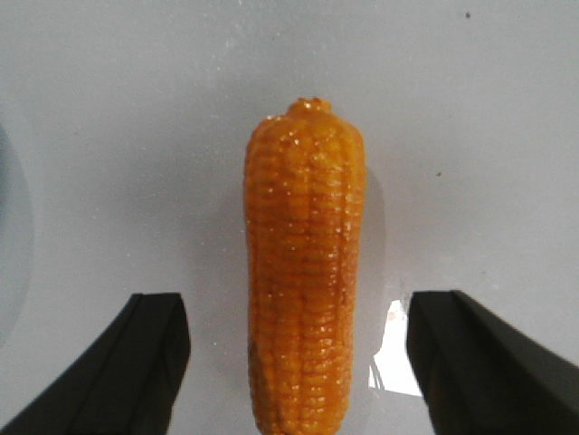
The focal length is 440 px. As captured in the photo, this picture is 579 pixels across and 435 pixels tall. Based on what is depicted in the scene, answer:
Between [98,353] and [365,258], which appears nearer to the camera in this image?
[98,353]

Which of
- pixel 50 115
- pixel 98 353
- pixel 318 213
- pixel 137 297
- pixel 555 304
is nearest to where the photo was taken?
pixel 98 353

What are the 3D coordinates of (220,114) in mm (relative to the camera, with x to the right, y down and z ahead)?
(-29, -40, 194)

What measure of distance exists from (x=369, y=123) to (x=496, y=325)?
0.112 m

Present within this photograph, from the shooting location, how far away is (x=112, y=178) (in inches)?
7.91

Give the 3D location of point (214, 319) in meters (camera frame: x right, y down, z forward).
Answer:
(-0.032, 0.050, 0.198)

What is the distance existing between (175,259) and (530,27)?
6.93 inches

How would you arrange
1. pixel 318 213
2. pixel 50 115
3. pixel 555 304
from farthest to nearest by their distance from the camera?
1. pixel 50 115
2. pixel 555 304
3. pixel 318 213

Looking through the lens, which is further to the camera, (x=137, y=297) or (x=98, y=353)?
(x=137, y=297)

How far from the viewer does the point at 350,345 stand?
154 millimetres

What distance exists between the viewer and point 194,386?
20.1 centimetres

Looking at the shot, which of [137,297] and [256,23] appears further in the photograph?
[256,23]

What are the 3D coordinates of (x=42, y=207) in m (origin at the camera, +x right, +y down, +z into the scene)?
(-0.111, 0.000, 0.205)

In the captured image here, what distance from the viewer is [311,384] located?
5.85 inches

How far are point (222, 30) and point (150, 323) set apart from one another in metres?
0.138

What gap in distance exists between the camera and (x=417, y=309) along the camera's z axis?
107 mm

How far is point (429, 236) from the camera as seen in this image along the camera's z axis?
7.33 inches

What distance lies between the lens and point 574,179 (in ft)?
0.588

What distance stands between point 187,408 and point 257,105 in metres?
0.138

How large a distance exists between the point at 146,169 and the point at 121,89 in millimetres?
37

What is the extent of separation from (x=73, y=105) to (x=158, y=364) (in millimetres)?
152

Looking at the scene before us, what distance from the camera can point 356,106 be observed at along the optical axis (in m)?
0.187

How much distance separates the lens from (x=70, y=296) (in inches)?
8.09
